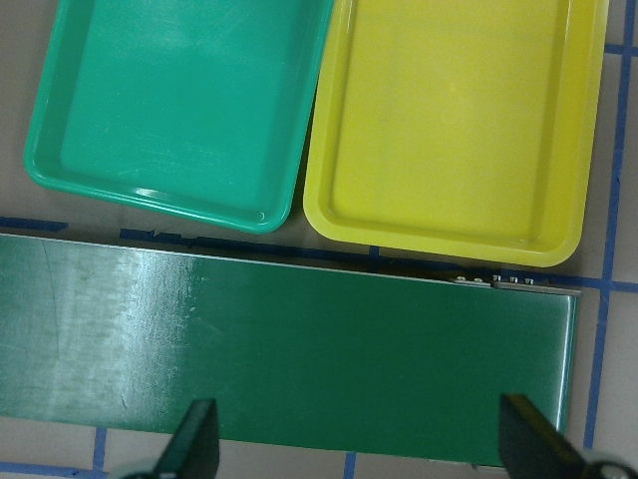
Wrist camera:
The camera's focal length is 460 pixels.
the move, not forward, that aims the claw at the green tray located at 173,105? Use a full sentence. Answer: Before approaching the green tray located at 173,105, the arm must first move 0.155 m left and 0.154 m up.
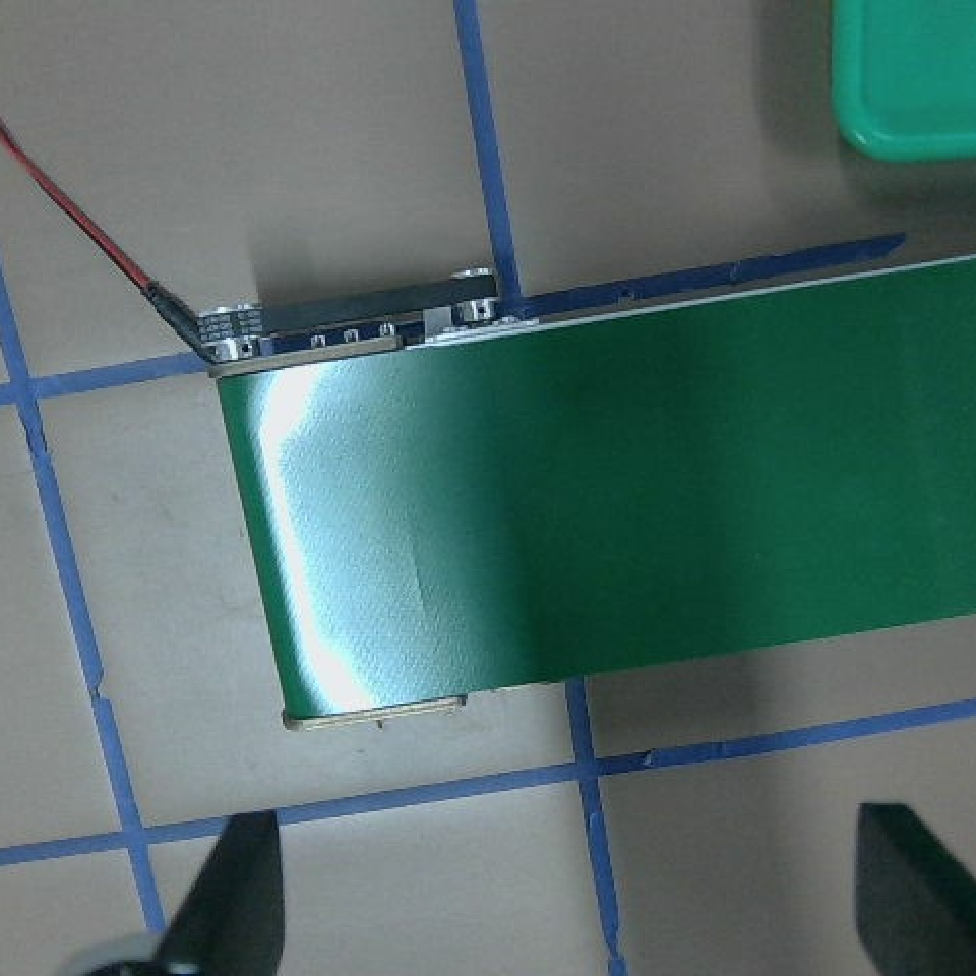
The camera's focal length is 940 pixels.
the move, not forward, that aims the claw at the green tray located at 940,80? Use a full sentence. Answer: Before approaching the green tray located at 940,80, the arm must first move 0.191 m right and 0.213 m up.
